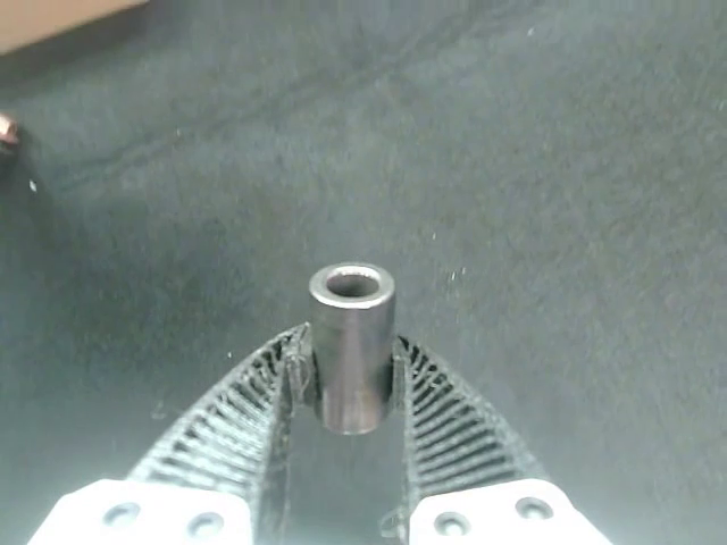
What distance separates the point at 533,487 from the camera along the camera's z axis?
79 mm

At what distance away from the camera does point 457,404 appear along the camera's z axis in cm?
10.3

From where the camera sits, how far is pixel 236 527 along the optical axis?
0.07 m

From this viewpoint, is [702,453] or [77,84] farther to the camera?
[77,84]

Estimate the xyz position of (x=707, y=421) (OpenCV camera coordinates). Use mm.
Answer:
(149, 67, 221)

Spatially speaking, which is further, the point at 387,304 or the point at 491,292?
the point at 491,292

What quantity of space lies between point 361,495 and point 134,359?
0.402 ft

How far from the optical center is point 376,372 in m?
0.12

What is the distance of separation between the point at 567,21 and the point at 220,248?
0.652 feet

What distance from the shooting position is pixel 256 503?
0.260 feet

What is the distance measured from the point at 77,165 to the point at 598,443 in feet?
0.90

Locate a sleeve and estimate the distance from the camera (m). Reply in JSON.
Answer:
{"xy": [353, 304], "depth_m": 0.115}

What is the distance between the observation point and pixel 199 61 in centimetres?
25.4

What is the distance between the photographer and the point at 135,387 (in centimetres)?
24.3

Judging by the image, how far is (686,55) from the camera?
242mm

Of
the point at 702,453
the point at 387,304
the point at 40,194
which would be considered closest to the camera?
the point at 387,304

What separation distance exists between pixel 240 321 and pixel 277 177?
0.234ft

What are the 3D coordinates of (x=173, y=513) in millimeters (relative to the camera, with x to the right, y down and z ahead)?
(-26, 35, 73)
